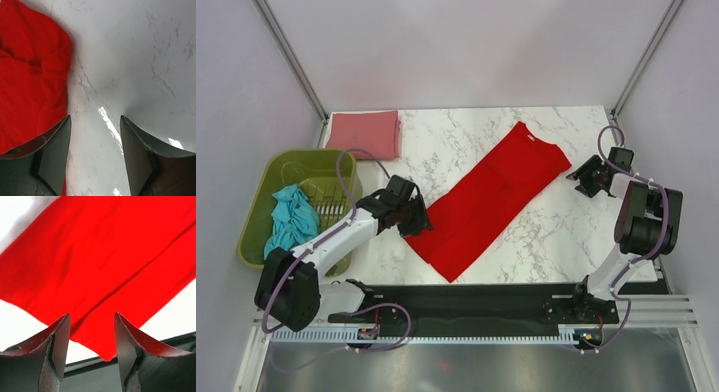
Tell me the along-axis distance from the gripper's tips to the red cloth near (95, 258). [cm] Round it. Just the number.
8
